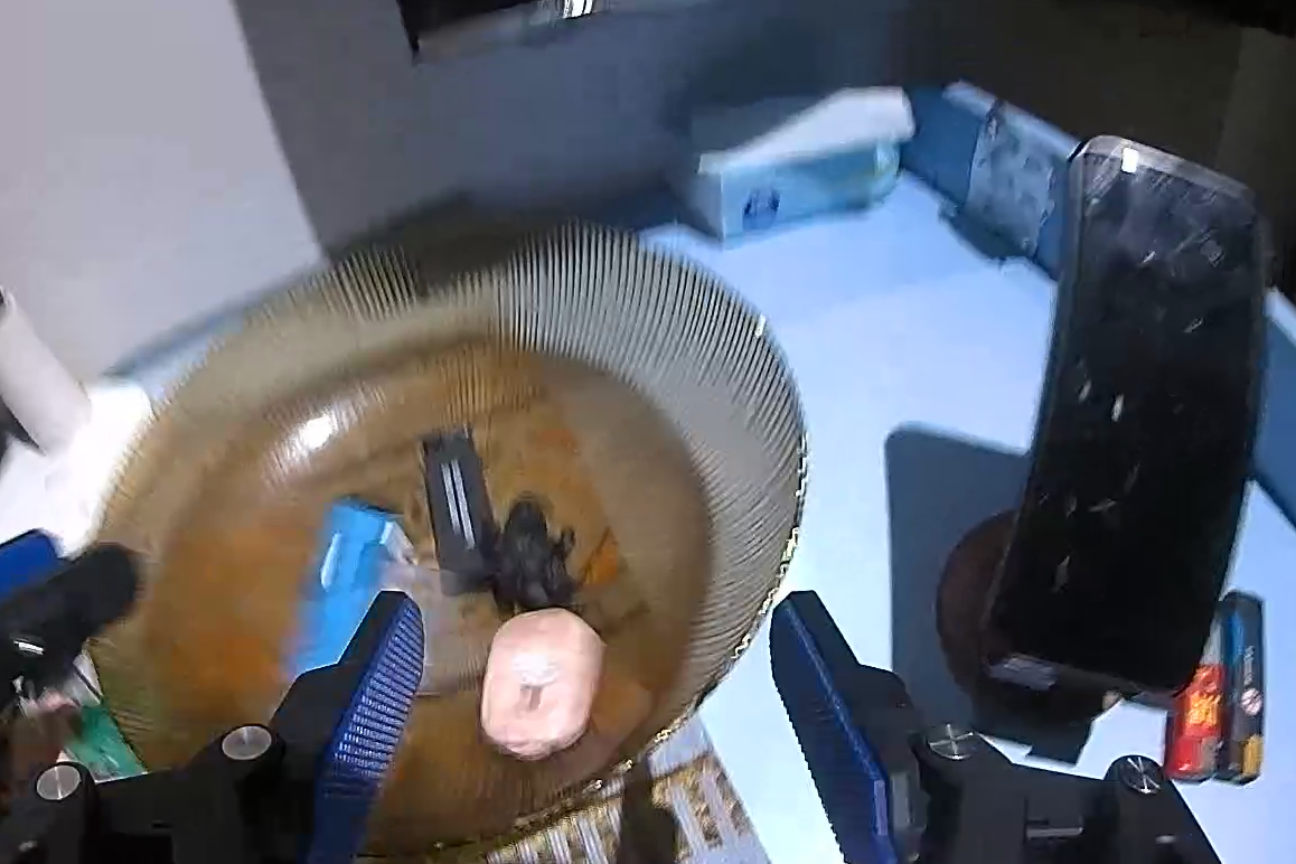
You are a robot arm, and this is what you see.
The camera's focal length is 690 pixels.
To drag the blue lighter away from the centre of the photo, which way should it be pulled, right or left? left
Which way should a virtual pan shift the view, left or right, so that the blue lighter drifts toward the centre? left
